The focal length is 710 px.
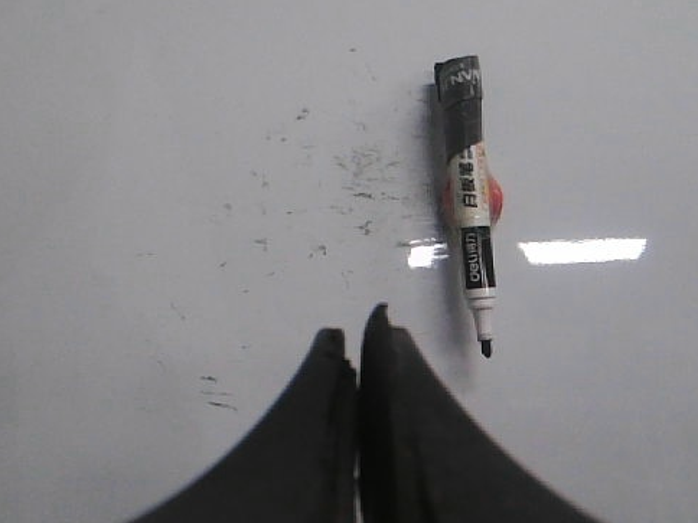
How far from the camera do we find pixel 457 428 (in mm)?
90

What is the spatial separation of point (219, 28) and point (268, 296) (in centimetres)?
13.6

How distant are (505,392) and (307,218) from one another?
0.12 m

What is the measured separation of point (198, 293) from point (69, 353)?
65mm

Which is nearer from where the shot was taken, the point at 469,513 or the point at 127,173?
the point at 469,513

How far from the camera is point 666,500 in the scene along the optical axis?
0.33 meters

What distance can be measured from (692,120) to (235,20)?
0.23 m

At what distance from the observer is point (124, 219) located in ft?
1.13

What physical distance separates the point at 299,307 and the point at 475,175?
104 millimetres

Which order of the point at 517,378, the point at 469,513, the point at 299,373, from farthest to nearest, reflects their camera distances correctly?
the point at 517,378 > the point at 299,373 > the point at 469,513

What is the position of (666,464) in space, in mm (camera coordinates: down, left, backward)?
(94, -147, -333)

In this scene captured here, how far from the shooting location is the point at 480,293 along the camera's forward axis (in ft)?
1.03

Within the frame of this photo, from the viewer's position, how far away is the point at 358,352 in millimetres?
344

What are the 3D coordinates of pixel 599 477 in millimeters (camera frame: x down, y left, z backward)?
(100, -116, -333)

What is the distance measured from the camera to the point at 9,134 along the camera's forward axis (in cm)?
34.7

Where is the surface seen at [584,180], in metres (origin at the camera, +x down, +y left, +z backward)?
(-0.040, -0.116, -0.344)

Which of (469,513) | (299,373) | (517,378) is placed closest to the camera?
(469,513)

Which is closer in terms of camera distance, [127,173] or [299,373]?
[299,373]

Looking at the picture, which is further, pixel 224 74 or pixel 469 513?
pixel 224 74

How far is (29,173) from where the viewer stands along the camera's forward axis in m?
0.35

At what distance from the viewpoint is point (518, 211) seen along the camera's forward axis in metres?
0.34

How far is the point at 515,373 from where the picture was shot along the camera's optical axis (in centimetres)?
33.8

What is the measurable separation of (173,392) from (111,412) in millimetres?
30
